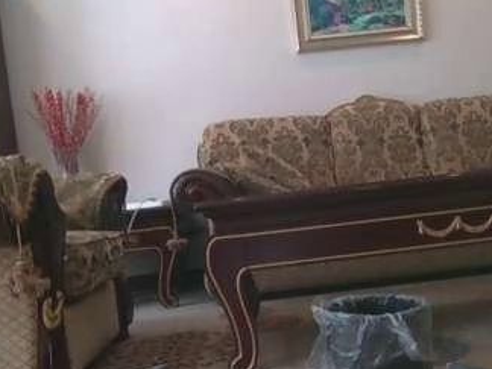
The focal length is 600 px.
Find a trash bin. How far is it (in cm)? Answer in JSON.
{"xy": [372, 353], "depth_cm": 113.9}
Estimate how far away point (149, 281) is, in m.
3.626
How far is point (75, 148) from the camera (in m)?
3.575
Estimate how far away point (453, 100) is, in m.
3.535
